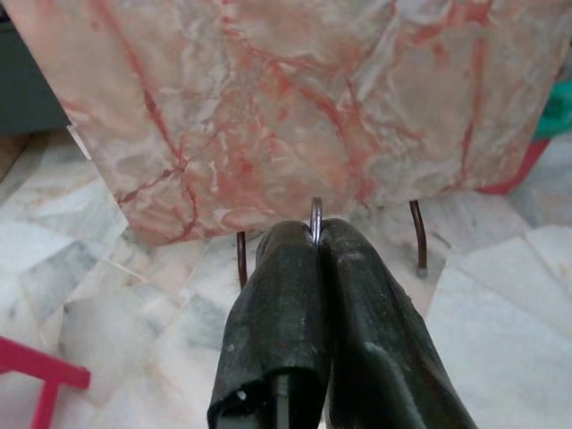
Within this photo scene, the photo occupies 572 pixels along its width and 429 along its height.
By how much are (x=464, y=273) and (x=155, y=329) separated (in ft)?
2.660

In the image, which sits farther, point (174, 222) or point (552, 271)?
point (552, 271)

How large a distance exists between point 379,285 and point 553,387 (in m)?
0.923

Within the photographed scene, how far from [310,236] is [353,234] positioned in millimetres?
10

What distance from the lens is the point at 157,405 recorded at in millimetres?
796

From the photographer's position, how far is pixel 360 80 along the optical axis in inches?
23.84

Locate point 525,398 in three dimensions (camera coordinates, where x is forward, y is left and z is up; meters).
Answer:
(0.722, -0.491, -0.380)

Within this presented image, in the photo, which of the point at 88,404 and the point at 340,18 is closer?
the point at 340,18

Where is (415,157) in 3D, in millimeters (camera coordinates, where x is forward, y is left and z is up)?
(730, -268, 106)

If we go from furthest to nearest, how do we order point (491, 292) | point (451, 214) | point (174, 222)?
point (451, 214) > point (491, 292) > point (174, 222)

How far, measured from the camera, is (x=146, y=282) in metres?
1.025

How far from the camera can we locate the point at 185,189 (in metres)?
0.705

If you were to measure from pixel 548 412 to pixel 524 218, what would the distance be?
52.2 centimetres

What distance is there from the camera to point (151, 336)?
2.981 feet

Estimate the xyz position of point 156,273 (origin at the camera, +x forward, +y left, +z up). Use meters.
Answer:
(1.044, 0.367, -0.183)

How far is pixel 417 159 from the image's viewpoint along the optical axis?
28.92 inches

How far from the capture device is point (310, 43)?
555 millimetres

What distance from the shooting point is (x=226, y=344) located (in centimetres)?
6.1

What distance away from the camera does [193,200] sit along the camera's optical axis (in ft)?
2.375

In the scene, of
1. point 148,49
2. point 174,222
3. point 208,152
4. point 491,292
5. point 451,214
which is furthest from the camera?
point 451,214

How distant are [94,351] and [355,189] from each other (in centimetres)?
75.3

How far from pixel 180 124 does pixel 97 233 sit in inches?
29.63
